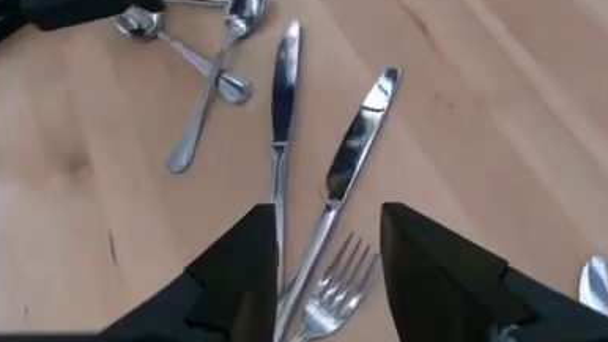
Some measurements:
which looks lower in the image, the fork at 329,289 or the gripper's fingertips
the fork at 329,289
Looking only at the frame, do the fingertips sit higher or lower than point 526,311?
higher
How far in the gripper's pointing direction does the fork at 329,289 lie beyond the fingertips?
178 millimeters
